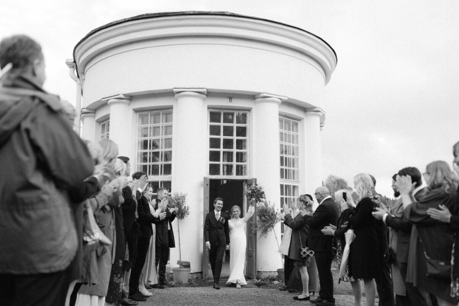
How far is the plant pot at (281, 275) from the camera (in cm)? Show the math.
Edge pixels: (280, 268), (282, 283)
Real size ≈ 37.7 cm
Size in the image = √((282 − 280)² + (283 − 268)²) = 15 px
Focal length ≈ 440 px
Depth = focal length × real size / size in the image = 440 × 37.7 / 15 = 1105.9 cm
